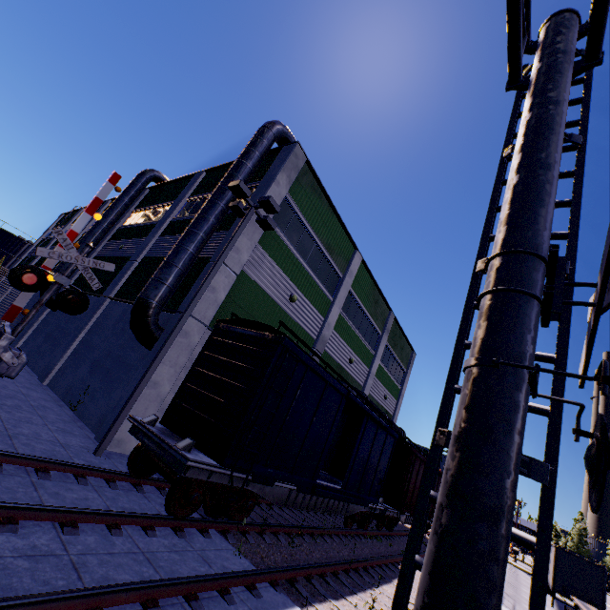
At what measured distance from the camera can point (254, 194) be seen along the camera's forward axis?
1422 cm

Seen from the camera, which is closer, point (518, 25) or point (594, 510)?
point (594, 510)

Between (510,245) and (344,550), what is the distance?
12.8 m

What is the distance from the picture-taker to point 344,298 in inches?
783

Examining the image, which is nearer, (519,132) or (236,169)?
(519,132)

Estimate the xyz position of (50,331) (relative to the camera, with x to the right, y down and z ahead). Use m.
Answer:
(-15.35, 1.58, 18.44)

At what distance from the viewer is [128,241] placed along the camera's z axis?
20484mm

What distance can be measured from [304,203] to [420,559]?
15688 mm

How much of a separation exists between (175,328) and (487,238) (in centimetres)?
935

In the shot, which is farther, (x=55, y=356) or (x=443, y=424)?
(x=55, y=356)

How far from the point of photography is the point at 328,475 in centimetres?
1542

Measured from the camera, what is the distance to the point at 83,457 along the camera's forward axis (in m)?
8.18

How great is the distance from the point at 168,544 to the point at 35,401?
8.99 meters

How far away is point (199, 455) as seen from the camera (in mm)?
7078

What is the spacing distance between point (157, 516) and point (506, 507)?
6881 mm

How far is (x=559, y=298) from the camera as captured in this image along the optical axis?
242 cm

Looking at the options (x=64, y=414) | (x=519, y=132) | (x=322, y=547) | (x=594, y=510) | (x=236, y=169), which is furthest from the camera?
(x=236, y=169)

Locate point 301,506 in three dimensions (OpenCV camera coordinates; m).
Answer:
(-0.11, 6.56, 9.92)

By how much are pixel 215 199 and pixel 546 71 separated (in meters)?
11.6

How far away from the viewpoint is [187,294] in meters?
12.7

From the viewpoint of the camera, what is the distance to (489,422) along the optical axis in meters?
2.08

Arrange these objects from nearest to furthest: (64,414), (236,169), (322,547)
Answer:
(322,547) → (64,414) → (236,169)

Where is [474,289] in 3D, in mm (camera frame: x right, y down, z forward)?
(1824, -170, 3289)
